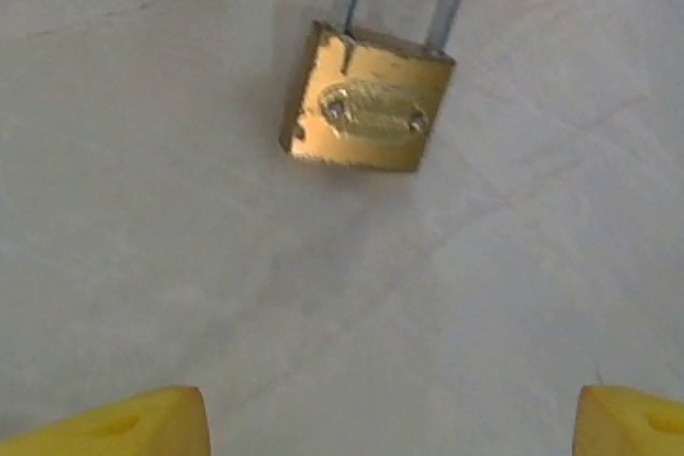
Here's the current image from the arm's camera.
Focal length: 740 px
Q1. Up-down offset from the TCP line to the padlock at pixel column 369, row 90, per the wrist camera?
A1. up 20 mm

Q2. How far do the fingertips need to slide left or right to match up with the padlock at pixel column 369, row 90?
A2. left 4 mm

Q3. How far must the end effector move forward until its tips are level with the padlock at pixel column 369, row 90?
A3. about 65 mm

